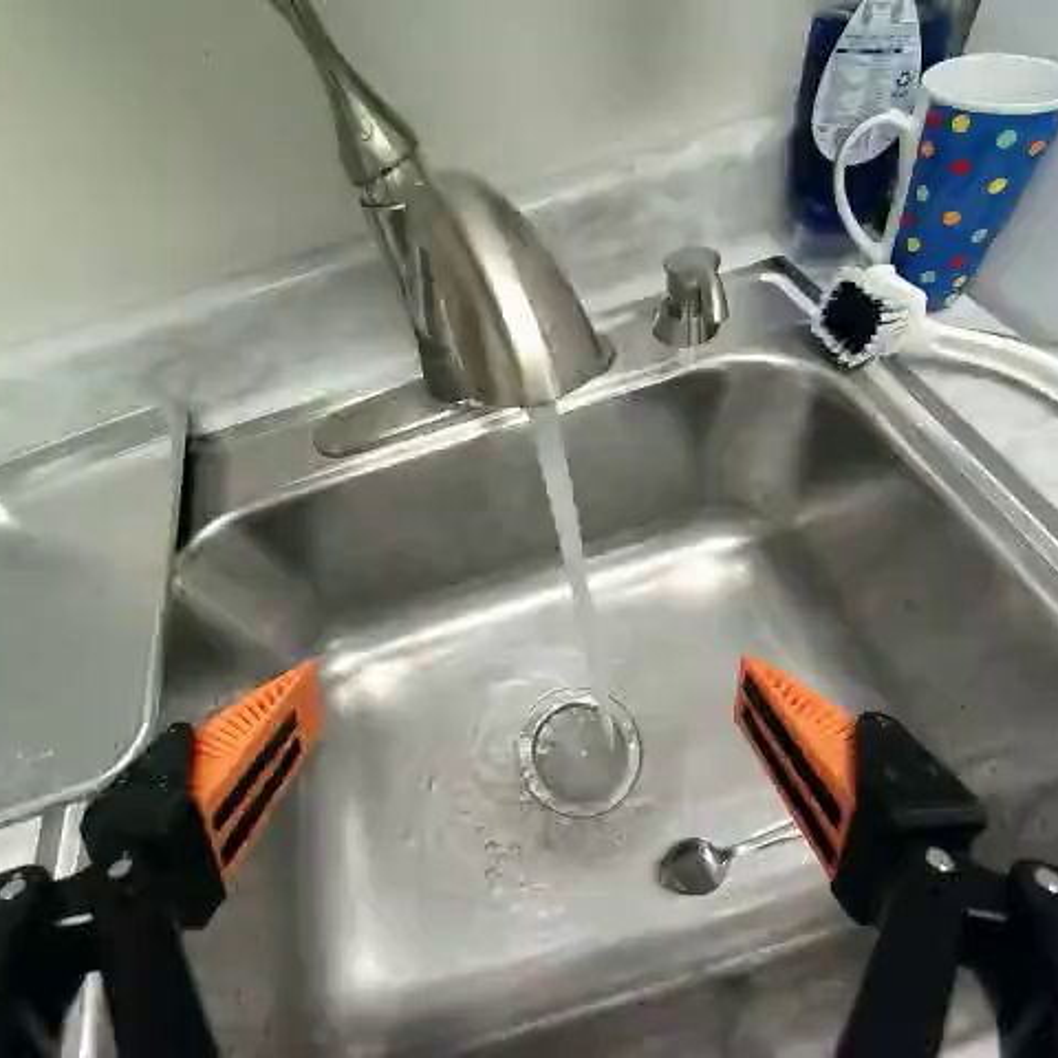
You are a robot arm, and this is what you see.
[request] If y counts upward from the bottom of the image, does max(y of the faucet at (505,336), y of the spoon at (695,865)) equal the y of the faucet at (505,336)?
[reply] yes
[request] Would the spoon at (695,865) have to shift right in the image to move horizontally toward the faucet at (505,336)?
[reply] no
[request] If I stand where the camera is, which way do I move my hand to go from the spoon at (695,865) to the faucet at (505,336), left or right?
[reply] left
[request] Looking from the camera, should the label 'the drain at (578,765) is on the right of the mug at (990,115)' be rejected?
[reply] yes
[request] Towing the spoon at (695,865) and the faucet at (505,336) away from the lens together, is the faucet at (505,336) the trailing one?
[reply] yes
